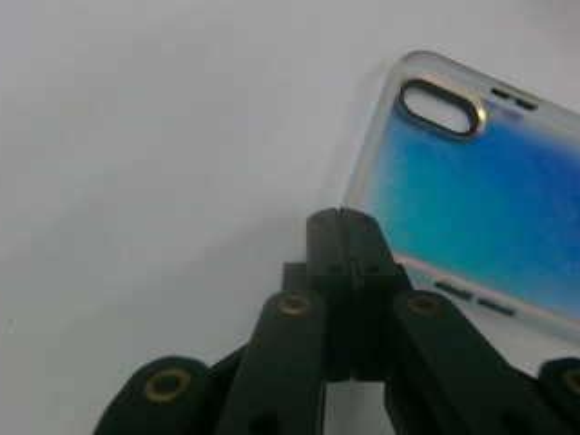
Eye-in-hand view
Q: Estimate how far from the lens the phone case at (530, 209) is. In m, please.
A: Approximately 0.127 meters.
Q: which one is more distant the point at (187, 98) or the point at (149, 347)
A: Farther: the point at (187, 98)
Q: Checking: how far is the point at (483, 73) from my camera right now in m?
A: 0.144 meters.
Q: Between the point at (165, 187) and the phone case at (530, 209), what's the distance in m?
A: Around 0.116 meters, point to point.
Q: What is the true 3D distance from the point at (187, 98) to the point at (363, 127) in m?
A: roughly 0.058 meters
Q: What's the distance from my viewpoint to the point at (499, 245) in m?
A: 0.111 meters or so.
Q: is the point at (363, 127) closer than 0.27 meters to the camera
True or false?
A: True
